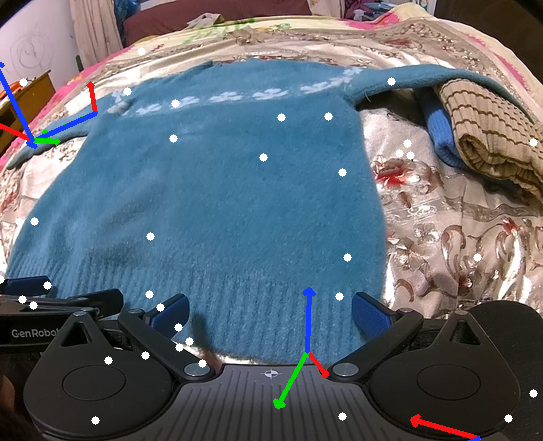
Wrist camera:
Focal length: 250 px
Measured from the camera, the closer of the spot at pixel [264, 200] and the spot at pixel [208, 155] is the spot at pixel [264, 200].
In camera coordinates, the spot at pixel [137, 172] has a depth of 10 inches.
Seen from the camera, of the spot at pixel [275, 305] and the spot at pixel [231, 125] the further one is the spot at pixel [231, 125].
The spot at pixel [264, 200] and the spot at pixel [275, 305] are 4 inches apart.
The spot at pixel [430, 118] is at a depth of 11 inches.
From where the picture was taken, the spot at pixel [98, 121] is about 13 inches away.
